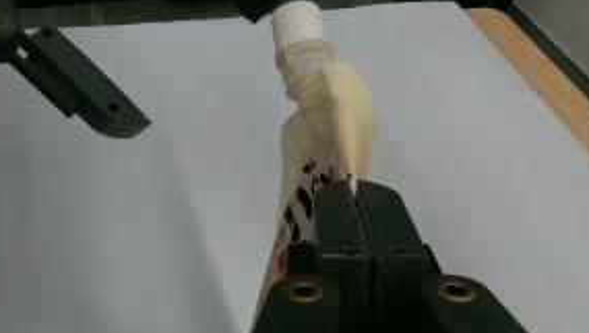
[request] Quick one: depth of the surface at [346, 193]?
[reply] 10.3 cm
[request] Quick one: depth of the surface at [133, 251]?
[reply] 29.2 cm
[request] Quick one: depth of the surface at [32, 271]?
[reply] 27.6 cm
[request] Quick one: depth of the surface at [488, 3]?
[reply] 132.2 cm
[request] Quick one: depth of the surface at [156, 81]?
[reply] 39.3 cm
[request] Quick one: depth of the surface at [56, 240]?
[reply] 29.1 cm
